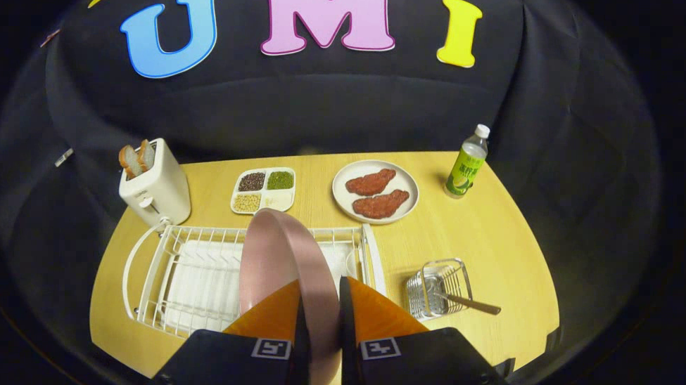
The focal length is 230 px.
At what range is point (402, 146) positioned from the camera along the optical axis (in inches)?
30.30

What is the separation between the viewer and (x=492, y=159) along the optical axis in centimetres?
89.3

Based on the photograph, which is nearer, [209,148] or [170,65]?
[170,65]

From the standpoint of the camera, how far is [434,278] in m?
0.36

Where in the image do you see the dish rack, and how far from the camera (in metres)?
(190,276), 0.356 metres

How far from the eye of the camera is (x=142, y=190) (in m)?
0.34

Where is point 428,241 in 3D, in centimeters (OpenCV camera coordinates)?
(18.1, 11.8, 45.1)

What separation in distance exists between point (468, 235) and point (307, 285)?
0.47m

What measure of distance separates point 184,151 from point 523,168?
1.29 meters

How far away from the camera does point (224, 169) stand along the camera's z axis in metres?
0.61

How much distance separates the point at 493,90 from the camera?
63.9 centimetres

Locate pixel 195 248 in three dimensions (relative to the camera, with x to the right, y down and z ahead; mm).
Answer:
(-310, 139, 402)

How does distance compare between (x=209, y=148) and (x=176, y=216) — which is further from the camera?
(x=209, y=148)

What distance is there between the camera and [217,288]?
34.8 centimetres

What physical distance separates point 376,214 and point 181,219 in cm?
45.4

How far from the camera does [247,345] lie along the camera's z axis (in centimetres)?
6.0

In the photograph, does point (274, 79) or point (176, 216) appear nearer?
point (176, 216)

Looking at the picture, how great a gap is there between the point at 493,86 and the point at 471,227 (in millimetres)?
614
